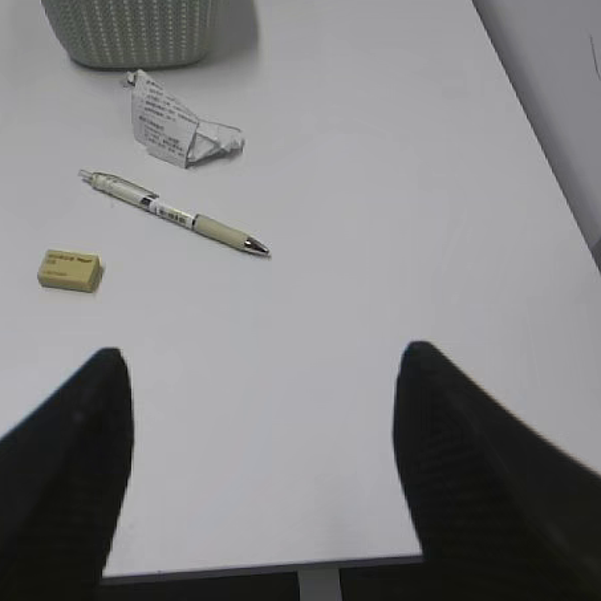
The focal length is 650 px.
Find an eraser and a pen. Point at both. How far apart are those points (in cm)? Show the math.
Eraser: at (66, 269), depth ≈ 39.6 cm
Pen: at (108, 183), depth ≈ 44.6 cm
Gap in the image plane ≈ 5.9 cm
Depth gap = 44.6 − 39.6 = 5.0 cm
Straight-line distance = √(gap in the image plane² + depth gap²) = √(5.9² + 5.0²) = 7.7 cm
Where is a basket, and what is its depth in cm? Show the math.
Position in the image: (117, 16)
Opposite edges: (48, 16), (216, 16)
Size in the image = 216 − 48 = 168 px
Actual size ≈ 12.6 cm
Depth = focal length × actual size ÷ size in the image = 650 × 12.6 ÷ 168 = 48.8 cm
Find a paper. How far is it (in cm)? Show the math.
Position in the image: (173, 133)
Opposite edges: (157, 157), (187, 107)
Size in the image = √((187 − 157)² + (157 − 107)²) = 58 px
Actual size ≈ 4.2 cm
Depth = focal length × actual size ÷ size in the image = 650 × 4.2 ÷ 58 = 47.1 cm
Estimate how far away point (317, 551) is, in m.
0.32
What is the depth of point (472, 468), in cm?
8.5
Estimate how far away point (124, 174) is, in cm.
46.2
